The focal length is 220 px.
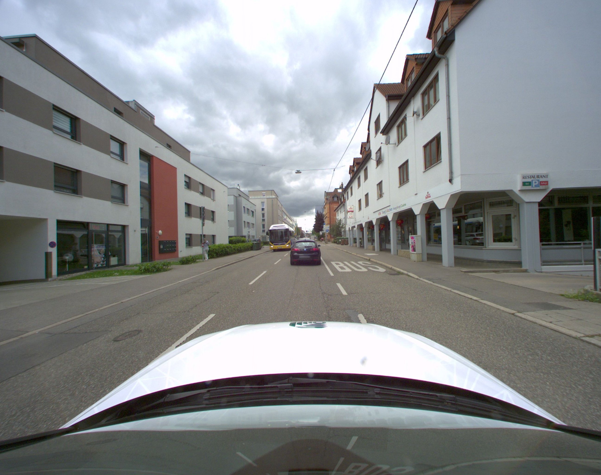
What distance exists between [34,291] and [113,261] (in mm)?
7559

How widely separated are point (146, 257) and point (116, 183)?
6.02m

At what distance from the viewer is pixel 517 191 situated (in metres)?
8.76

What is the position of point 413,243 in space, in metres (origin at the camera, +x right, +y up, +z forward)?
(5.99, -0.39, 12.33)

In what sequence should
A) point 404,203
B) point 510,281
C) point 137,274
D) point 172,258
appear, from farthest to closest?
point 172,258
point 404,203
point 137,274
point 510,281

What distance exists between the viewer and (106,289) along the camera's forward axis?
7540mm

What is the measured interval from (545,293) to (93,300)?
11.8 m

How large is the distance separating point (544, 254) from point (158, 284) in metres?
16.0

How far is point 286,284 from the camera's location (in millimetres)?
7355

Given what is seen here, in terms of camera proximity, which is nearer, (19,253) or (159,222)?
(19,253)

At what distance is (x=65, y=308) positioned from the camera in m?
5.53

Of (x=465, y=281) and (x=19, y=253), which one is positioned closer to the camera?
(x=465, y=281)

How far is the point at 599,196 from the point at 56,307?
795 inches

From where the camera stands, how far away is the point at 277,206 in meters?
58.2

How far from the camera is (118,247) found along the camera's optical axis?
15.8 meters

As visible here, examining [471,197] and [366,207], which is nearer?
[471,197]

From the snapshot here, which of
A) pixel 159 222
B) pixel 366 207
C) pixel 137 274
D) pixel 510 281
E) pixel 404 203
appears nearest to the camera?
pixel 510 281

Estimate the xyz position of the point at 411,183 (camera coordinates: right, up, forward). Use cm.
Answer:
(625, 305, 1316)

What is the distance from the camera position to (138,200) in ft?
52.6

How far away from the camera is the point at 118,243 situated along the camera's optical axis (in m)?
15.8

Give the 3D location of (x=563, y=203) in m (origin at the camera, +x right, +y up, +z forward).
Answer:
(11.63, 1.44, 10.12)

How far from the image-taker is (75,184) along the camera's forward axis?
11.9 metres

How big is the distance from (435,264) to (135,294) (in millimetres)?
12095
